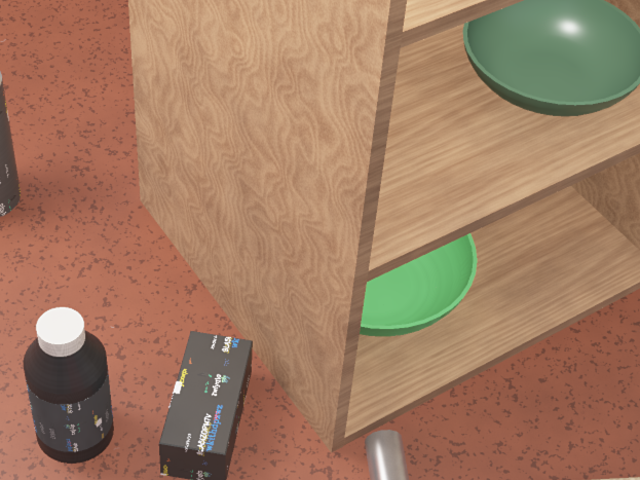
Query: From this vantage point, how far off is the bowl at x=559, y=52 in cm?
Result: 90 cm
Query: What's the camera's distance to the bottle at x=69, y=389 in cm?
Result: 81 cm
Query: please estimate depth for the spot at x=418, y=310
In cm, please.
Result: 96 cm
Query: What distance is the box at x=205, y=408 from the camera at in cm?
Result: 86 cm
Query: what is distance between the bottle at x=69, y=389 and the bowl at x=559, y=52
In cm, please.
Result: 41 cm
Query: depth from camera for the spot at x=104, y=361
In cm, please.
Result: 83 cm
